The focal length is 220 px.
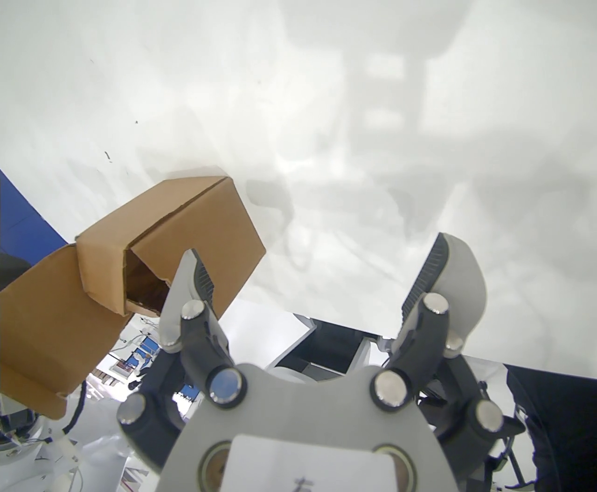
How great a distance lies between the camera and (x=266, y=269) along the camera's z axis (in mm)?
218

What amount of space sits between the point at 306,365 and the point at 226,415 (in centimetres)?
76.1

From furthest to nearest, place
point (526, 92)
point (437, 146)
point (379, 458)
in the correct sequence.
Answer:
point (437, 146), point (526, 92), point (379, 458)

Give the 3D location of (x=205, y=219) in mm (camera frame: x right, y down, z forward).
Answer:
(-67, -11, 143)

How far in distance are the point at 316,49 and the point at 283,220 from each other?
0.102 meters

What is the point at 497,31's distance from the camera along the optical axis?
69 millimetres

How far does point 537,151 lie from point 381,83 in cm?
6.9

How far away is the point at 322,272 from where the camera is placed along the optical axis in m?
0.189

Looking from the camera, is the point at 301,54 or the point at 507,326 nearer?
the point at 301,54

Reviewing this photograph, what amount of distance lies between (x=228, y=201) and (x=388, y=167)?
0.108 metres

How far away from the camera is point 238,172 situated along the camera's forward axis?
0.151m

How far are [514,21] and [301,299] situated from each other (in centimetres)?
22.8

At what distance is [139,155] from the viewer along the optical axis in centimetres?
17.9

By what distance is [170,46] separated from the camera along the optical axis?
0.365 ft

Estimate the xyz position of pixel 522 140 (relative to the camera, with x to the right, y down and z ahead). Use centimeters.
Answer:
(8.5, -3.8, 8.6)

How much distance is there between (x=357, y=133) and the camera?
108 millimetres

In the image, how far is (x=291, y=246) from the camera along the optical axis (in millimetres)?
181

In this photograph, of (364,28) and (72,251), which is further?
(72,251)

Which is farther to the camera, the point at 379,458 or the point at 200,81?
the point at 200,81

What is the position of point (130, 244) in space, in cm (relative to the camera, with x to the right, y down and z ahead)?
(-9.1, 0.4, 10.9)

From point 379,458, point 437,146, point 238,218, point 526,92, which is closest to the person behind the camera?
point 379,458

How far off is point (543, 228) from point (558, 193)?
20 mm

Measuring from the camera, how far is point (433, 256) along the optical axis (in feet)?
0.317
